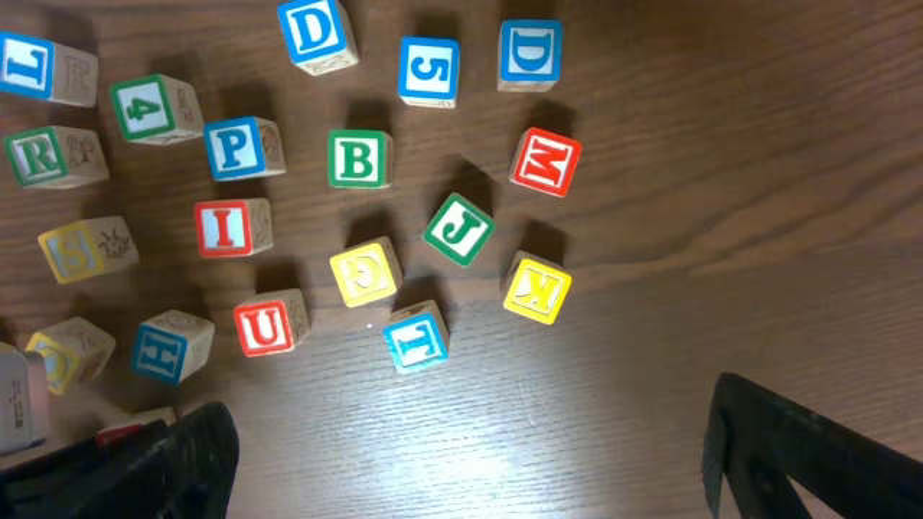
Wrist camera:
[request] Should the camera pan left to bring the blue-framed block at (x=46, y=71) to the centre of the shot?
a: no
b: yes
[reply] b
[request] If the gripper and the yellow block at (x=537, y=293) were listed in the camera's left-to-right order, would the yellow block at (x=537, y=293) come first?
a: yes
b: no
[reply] b
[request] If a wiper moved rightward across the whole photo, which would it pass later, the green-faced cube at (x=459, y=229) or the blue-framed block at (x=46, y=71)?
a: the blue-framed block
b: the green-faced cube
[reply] b
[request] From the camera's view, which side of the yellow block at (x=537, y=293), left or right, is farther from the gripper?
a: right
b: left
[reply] a
